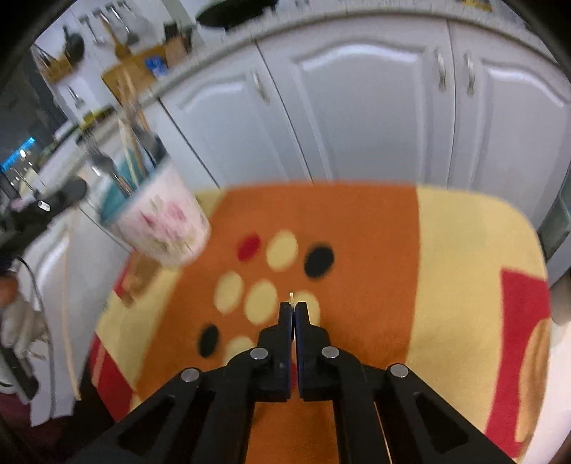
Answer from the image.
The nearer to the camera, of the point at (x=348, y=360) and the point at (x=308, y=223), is the point at (x=348, y=360).
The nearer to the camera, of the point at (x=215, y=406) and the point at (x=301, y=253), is the point at (x=215, y=406).
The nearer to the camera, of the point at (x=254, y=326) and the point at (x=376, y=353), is the point at (x=376, y=353).
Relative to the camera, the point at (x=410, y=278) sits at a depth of 6.2 inches.
